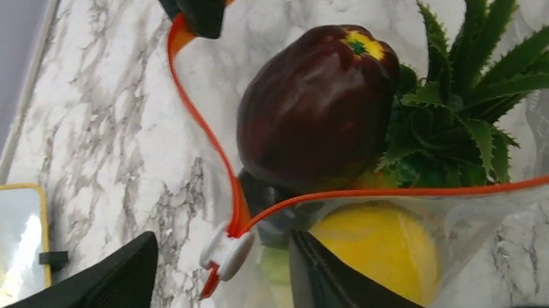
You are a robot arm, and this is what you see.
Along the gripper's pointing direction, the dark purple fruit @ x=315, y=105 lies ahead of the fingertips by 59 mm.
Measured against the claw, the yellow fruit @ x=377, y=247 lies right.
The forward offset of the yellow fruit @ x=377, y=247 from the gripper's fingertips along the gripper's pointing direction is 23 mm.
